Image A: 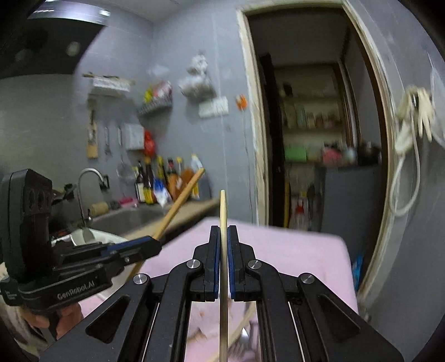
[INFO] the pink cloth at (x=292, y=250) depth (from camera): 37.8 cm
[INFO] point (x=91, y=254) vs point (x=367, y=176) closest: Point (x=91, y=254)
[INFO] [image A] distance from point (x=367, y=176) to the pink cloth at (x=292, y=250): 94.3 cm
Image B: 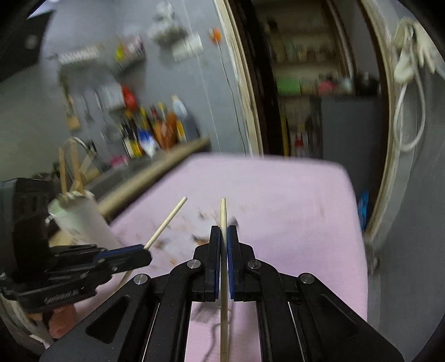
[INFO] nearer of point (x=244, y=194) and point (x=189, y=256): Point (x=189, y=256)
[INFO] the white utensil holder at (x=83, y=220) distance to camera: 18.1 cm
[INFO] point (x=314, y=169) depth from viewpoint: 35.7 cm
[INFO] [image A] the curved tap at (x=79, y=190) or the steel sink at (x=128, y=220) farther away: The steel sink
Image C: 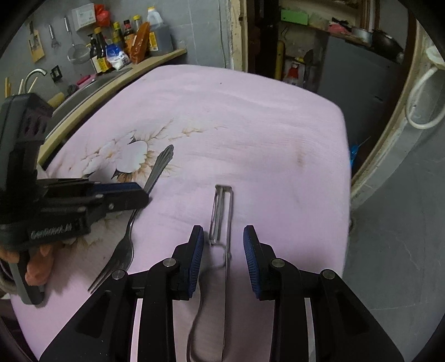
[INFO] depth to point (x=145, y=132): 21.1 cm
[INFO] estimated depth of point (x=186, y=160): 17.9 cm
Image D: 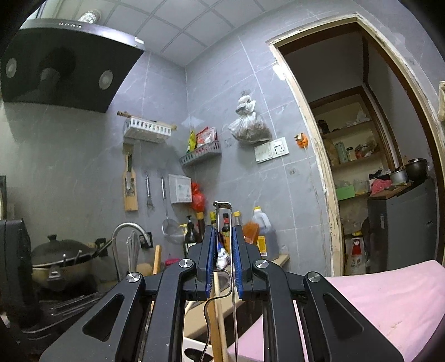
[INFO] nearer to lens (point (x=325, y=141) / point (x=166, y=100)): Point (x=166, y=100)
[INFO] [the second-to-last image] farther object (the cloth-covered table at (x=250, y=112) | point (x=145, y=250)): The cloth-covered table at (x=250, y=112)
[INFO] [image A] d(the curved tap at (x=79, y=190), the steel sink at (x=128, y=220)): 34.1 cm
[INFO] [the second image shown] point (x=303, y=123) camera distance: 168.0 cm
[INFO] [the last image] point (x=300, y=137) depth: 68.1 cm
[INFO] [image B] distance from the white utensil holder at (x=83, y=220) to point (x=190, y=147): 63.3 cm
